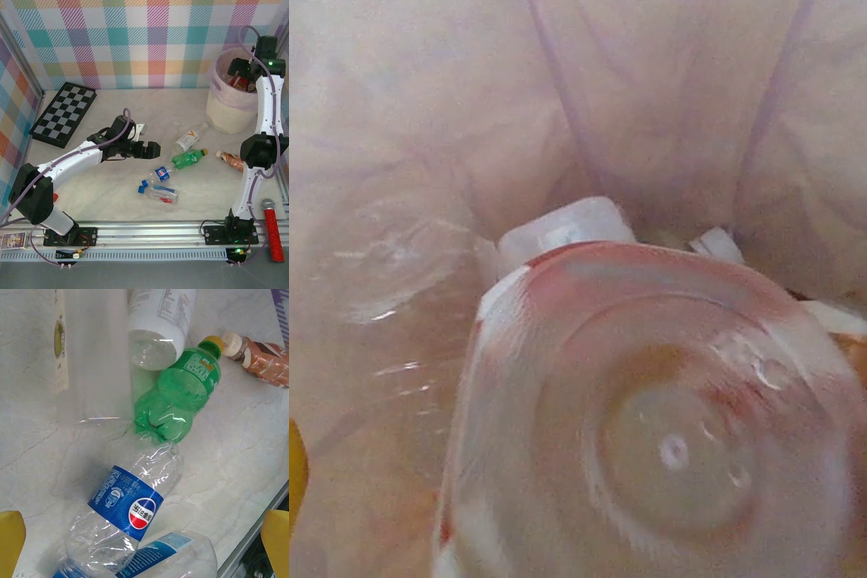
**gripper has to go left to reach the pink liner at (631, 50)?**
no

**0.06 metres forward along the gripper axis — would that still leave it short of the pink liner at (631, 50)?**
yes

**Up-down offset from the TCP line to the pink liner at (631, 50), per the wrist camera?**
0.04 metres up

